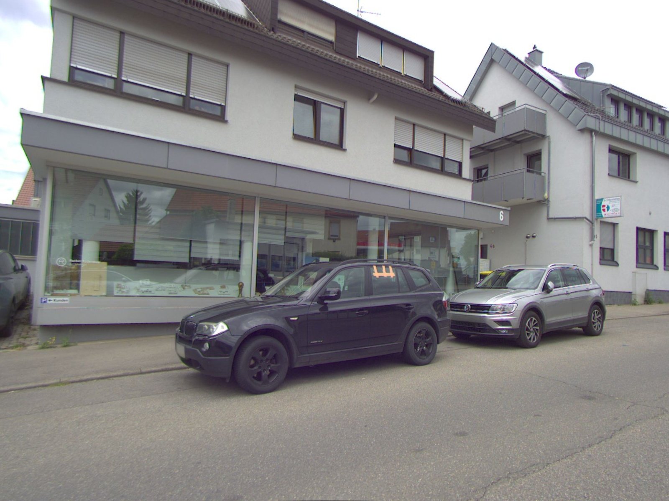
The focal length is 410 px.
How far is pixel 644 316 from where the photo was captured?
42.1 ft

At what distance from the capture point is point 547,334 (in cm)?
933

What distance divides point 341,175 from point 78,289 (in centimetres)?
678

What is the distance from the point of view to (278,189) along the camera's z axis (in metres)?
9.79

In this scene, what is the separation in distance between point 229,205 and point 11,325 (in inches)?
206

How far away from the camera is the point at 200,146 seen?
832 cm

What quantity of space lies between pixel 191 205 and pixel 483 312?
671 centimetres

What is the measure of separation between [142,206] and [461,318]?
721cm

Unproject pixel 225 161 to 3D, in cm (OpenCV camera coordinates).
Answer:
(-226, -178, 859)

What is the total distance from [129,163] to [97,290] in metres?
2.58

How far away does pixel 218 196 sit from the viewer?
9.88 meters

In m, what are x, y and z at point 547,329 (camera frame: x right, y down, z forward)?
(5.21, 1.85, 10.13)

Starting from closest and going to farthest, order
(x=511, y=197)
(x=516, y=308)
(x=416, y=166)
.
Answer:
1. (x=516, y=308)
2. (x=416, y=166)
3. (x=511, y=197)

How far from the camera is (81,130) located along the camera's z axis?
23.7 ft

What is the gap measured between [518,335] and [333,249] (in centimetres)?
1283

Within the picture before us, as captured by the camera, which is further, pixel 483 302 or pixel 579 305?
pixel 579 305

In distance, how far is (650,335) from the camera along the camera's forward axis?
29.2 feet

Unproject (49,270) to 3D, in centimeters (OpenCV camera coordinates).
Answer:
(-641, 44, 919)

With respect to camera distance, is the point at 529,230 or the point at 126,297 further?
the point at 529,230

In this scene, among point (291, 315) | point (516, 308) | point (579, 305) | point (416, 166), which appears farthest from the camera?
point (416, 166)

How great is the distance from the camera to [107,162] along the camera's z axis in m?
7.94

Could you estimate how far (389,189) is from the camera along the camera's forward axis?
10952 millimetres

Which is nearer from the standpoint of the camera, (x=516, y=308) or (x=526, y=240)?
(x=516, y=308)
